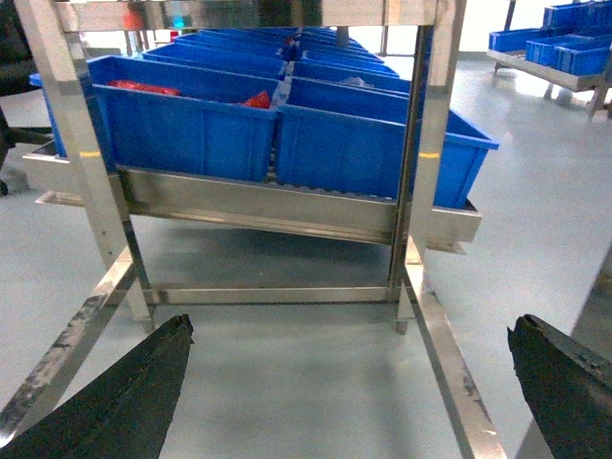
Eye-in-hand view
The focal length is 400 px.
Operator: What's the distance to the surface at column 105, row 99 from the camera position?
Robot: By my estimate, the surface at column 105, row 99 is 78.5cm from the camera.
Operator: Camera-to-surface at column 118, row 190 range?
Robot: The camera is separated from the surface at column 118, row 190 by 74.2cm.
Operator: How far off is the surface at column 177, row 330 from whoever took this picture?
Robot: The range from the camera to the surface at column 177, row 330 is 9.4cm.
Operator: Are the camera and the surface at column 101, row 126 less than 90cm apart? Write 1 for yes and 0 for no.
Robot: 1
